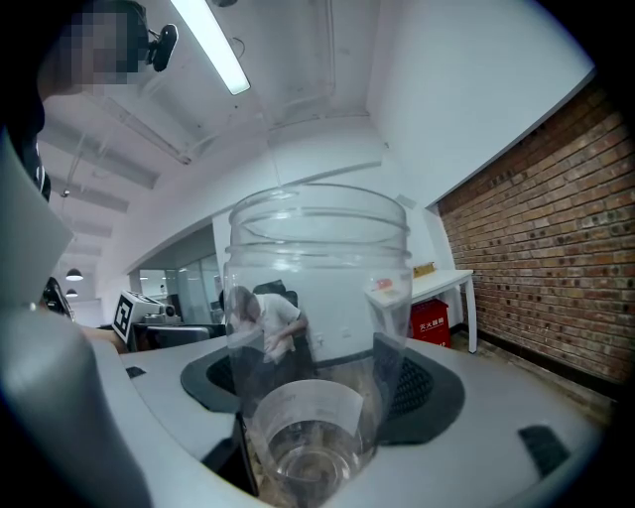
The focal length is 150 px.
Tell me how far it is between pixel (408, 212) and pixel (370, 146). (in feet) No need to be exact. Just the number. 3
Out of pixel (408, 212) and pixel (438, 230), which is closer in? pixel (438, 230)
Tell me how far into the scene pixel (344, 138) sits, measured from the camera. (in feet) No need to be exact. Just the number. 5
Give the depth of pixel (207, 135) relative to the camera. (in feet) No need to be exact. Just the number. 5
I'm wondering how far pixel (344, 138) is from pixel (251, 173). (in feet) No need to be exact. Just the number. 4
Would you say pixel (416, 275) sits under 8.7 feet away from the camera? yes
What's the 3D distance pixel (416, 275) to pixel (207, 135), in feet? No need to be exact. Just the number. 10
